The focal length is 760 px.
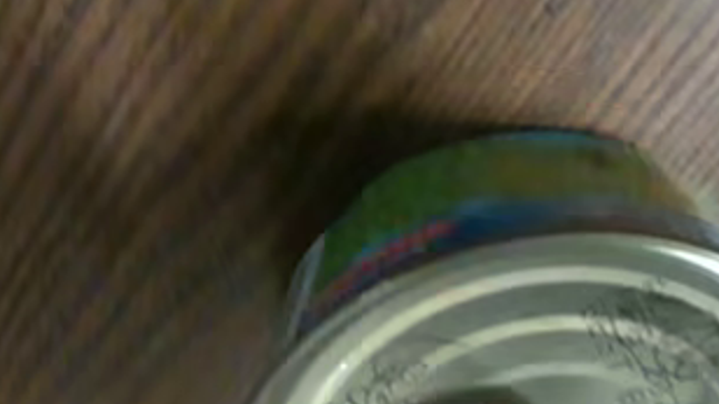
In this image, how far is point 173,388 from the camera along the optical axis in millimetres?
126

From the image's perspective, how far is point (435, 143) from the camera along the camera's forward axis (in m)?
0.10

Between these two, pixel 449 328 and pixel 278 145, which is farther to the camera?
pixel 278 145

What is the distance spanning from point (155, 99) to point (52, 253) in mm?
29

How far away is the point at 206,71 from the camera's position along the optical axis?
0.10m

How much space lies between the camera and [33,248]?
11.6cm

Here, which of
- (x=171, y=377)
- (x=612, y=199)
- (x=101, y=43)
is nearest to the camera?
(x=612, y=199)

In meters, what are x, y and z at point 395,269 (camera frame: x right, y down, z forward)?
(0.004, 0.007, 0.076)

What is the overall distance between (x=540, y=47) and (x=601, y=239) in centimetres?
3.4

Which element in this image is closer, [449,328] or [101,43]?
[449,328]

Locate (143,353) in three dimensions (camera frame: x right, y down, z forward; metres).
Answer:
(-0.032, 0.023, 0.123)

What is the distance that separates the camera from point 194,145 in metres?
0.11

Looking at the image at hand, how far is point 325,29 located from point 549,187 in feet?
0.12

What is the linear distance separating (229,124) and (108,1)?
0.02 metres

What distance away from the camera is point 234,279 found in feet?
0.38

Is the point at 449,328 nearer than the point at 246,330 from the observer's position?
Yes

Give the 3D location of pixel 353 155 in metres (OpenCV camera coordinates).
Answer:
(0.000, -0.006, 0.105)

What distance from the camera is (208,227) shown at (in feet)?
0.37

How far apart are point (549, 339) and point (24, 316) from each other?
8.0 cm

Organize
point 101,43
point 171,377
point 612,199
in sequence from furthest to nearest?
point 171,377, point 101,43, point 612,199

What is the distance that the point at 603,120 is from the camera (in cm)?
9.9

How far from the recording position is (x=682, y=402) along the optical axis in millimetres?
82

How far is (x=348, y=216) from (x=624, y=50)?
0.04 metres
